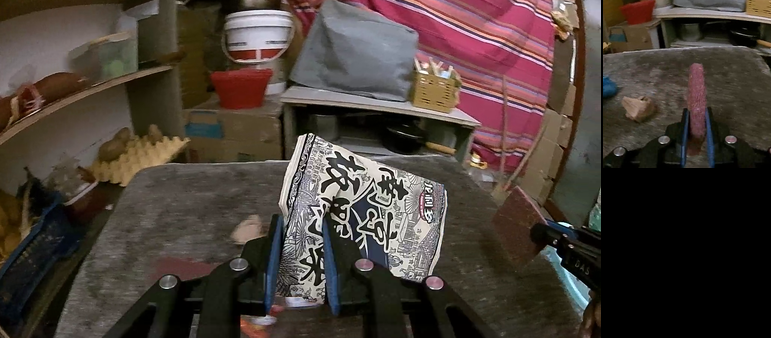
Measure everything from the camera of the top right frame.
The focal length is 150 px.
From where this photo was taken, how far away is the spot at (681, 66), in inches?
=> Looks like 15.1 inches.
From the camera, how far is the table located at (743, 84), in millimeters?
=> It's roughly 297 millimeters from the lens.
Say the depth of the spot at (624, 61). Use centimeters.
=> Depth: 42.6 centimeters.
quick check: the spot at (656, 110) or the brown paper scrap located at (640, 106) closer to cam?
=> The brown paper scrap located at (640, 106) is closer to the camera.
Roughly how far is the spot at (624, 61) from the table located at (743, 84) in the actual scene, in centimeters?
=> approx 34.9 centimeters
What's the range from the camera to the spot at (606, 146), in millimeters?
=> About 212 millimeters from the camera.
